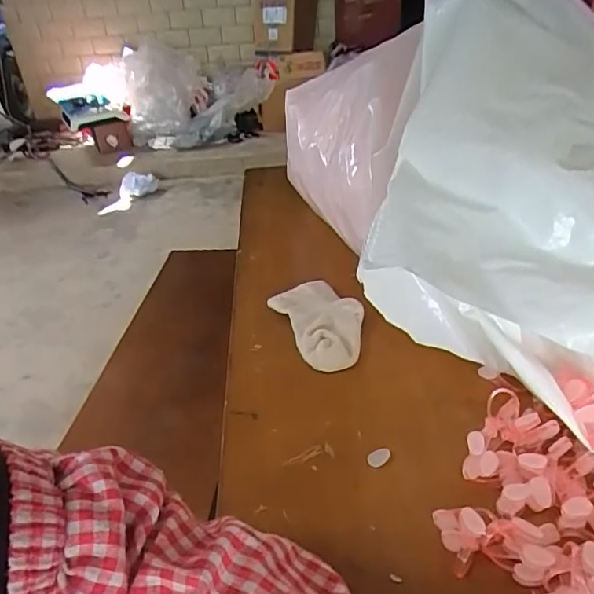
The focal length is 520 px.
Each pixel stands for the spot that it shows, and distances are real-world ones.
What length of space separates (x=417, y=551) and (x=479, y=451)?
0.08 m

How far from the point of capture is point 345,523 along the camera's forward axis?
1.067 ft

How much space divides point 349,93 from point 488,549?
0.44 meters

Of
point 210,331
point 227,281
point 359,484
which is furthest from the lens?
point 227,281

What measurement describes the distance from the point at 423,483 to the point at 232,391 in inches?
6.50

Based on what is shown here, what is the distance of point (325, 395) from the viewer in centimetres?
41.3

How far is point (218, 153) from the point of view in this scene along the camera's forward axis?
8.273 ft

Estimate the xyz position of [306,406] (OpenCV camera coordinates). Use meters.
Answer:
(0.008, 0.085, 0.404)

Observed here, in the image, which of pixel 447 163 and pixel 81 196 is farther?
pixel 81 196

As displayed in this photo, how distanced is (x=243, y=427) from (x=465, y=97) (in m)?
0.28

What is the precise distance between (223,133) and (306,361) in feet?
8.12

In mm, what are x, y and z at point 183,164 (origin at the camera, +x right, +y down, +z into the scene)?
(-533, -622, 2458)

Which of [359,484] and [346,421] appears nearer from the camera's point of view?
[359,484]

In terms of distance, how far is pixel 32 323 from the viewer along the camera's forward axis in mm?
1762

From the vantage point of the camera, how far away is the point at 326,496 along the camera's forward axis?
13.53 inches

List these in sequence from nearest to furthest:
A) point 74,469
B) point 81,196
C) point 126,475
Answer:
1. point 74,469
2. point 126,475
3. point 81,196

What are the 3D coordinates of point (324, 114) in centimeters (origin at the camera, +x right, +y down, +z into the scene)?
(3.0, -20.5, 58.7)

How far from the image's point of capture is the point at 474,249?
11.46 inches

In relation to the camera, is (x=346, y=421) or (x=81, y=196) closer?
(x=346, y=421)

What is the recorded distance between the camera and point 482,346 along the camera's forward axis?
0.37 meters

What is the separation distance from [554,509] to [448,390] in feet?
0.38

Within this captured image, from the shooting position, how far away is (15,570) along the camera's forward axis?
0.20m

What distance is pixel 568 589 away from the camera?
26.8 centimetres
